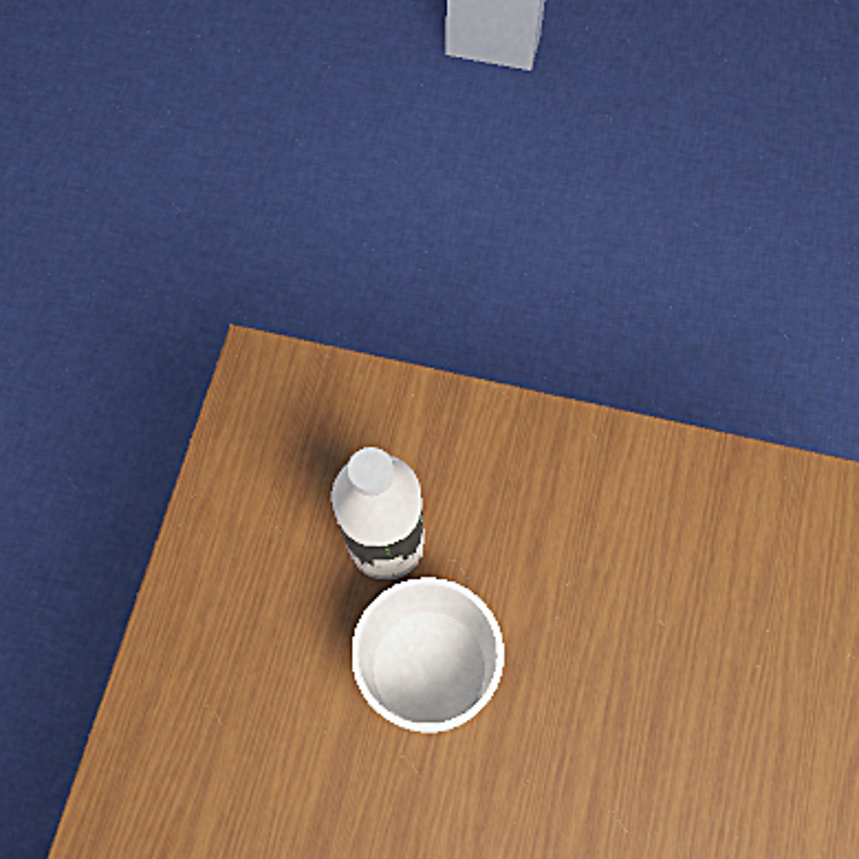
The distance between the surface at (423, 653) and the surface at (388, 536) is 5.9 inches.
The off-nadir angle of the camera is 21 deg.
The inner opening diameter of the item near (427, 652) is 4.0 inches.
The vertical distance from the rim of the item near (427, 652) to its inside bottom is 3.4 inches.
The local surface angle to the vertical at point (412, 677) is 90 deg.
